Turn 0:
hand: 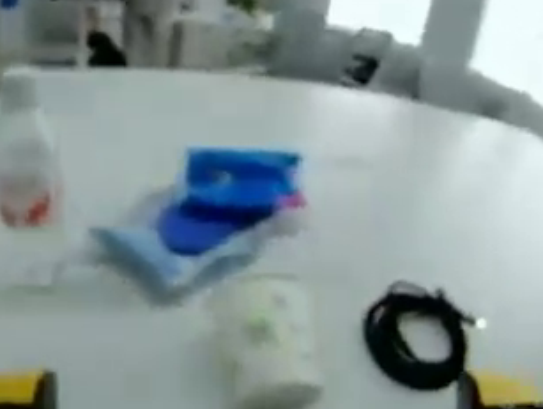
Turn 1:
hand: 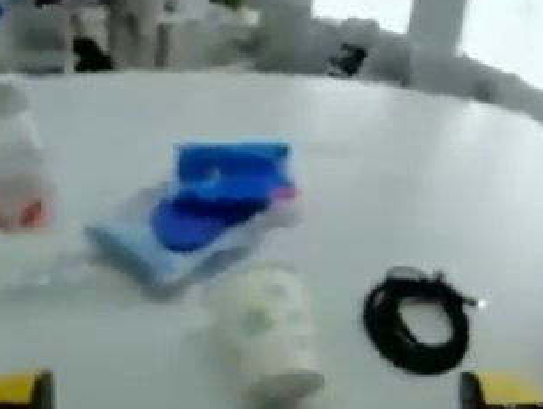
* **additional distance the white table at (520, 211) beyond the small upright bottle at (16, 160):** 0.362 m
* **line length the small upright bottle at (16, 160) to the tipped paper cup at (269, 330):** 0.204 m
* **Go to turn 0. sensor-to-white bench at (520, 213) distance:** 0.651 m
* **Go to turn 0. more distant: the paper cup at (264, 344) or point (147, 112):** Point (147, 112)
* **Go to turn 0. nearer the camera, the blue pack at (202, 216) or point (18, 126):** Point (18, 126)
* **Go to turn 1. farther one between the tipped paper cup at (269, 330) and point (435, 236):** Point (435, 236)
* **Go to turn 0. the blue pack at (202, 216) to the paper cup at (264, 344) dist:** 0.198 m
